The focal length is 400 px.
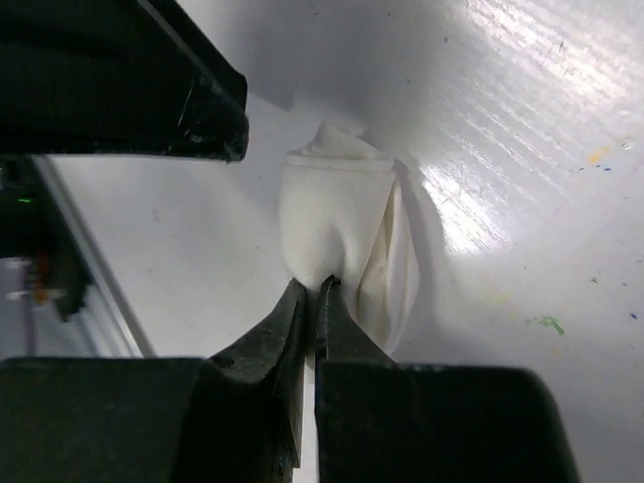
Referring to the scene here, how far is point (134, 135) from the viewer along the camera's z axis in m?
0.097

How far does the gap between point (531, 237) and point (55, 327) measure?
44.9cm

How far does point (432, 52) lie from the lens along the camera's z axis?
5.24 inches

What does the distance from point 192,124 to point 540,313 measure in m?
0.115

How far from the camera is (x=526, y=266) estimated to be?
12.3 centimetres

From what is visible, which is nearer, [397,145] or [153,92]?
[153,92]

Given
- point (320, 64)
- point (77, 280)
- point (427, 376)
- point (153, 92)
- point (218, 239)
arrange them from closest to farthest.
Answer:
point (427, 376) < point (153, 92) < point (320, 64) < point (218, 239) < point (77, 280)

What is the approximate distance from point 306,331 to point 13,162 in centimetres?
44.3

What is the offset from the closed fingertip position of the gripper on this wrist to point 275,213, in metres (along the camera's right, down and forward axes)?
(-0.021, -0.031, 0.039)

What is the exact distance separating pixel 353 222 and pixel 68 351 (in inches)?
14.91

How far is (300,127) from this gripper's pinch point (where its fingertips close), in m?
0.072

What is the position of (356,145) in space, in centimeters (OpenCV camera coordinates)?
(0.9, -3.3, 13.7)

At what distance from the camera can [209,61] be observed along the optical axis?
145mm

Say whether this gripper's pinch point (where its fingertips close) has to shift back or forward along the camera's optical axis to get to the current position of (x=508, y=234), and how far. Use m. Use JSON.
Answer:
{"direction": "back", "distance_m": 0.024}

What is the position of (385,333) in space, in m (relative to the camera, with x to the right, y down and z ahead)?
(0.019, 0.033, 0.138)

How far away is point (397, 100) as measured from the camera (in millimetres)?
143

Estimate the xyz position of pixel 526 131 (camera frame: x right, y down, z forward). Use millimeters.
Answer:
(59, -33, 118)

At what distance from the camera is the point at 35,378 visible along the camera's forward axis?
0.034 metres

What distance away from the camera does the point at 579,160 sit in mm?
111

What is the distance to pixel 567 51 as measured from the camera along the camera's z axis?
11.0 cm

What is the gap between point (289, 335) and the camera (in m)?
0.092

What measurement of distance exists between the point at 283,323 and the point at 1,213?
354 millimetres

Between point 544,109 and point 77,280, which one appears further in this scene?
point 77,280

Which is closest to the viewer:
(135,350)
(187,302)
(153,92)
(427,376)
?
(427,376)

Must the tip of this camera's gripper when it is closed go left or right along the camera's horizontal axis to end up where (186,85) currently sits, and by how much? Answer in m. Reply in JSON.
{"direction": "left", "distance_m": 0.030}

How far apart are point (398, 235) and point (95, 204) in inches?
10.85
